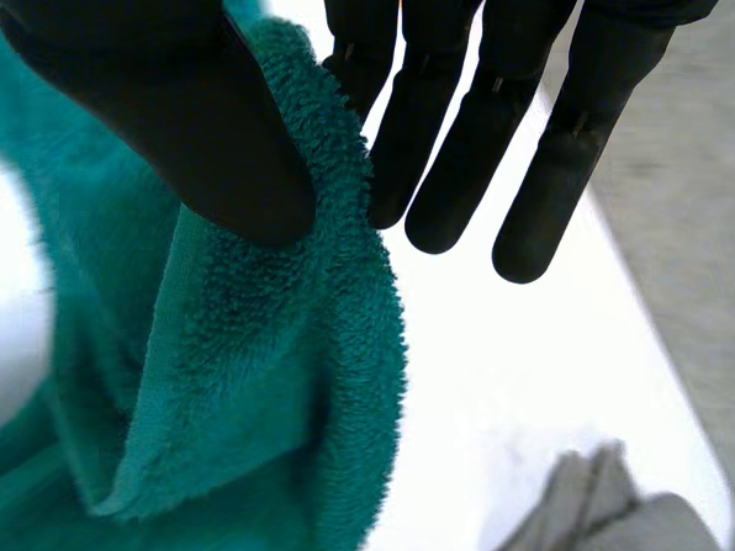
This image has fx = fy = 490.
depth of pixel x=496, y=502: 13.0 inches
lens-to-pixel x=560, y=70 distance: 26.1 inches
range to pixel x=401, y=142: 5.2 inches
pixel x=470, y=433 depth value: 13.3 inches
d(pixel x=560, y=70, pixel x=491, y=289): 16.2 inches
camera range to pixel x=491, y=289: 16.7 inches
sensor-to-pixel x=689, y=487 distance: 20.8 inches
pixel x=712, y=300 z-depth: 23.2 inches
